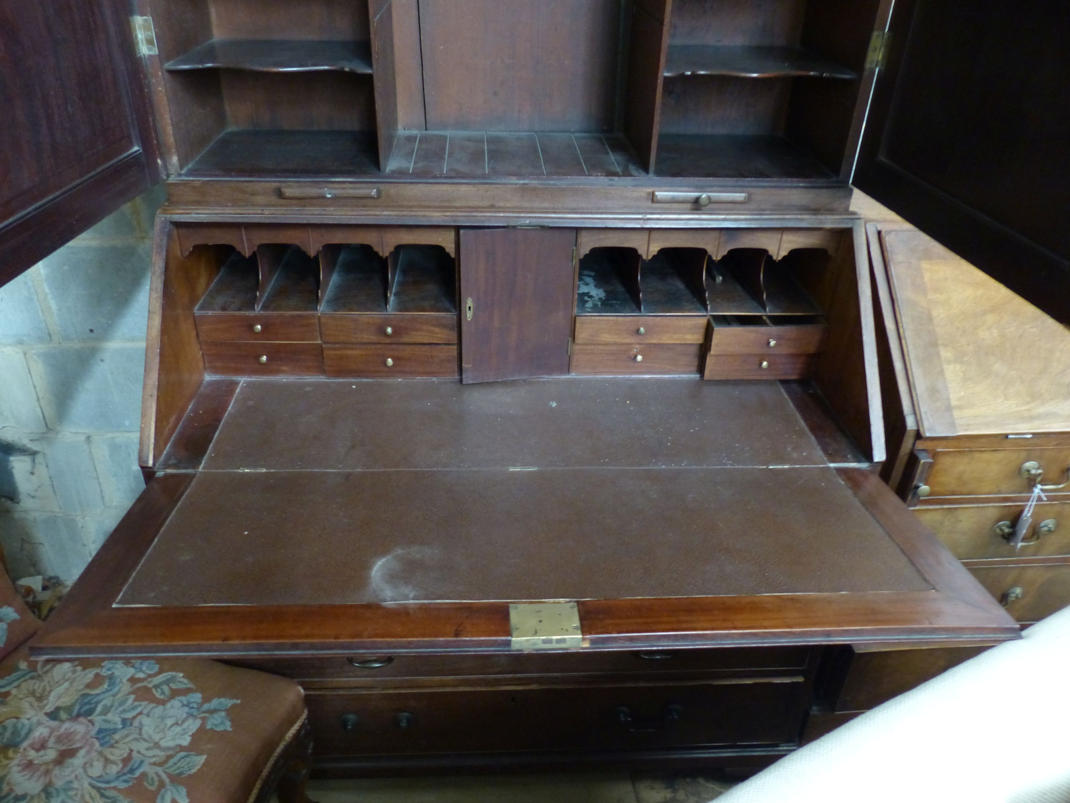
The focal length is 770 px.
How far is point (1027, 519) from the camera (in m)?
1.686
